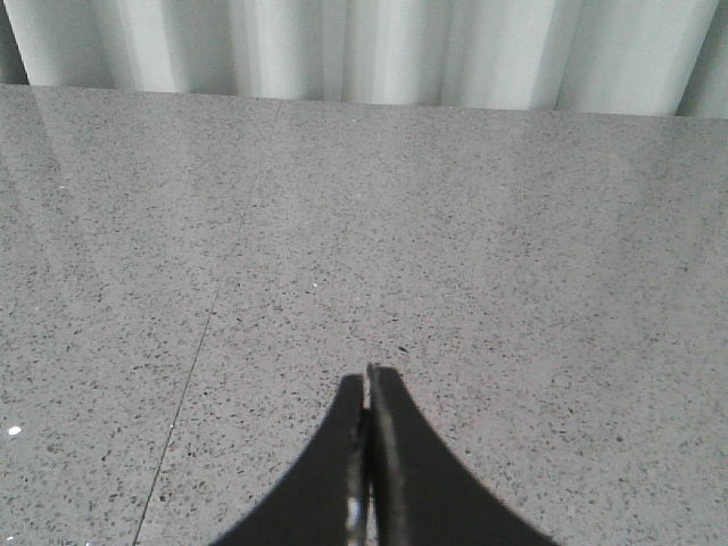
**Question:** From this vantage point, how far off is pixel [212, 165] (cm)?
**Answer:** approximately 50.8 centimeters

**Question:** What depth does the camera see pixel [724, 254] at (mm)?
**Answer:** approximately 436 millimeters

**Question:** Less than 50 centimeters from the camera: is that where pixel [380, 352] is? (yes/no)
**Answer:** yes

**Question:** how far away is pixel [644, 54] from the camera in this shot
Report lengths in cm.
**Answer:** approximately 60.5 centimeters

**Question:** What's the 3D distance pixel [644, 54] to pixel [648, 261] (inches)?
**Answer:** approximately 11.7 inches

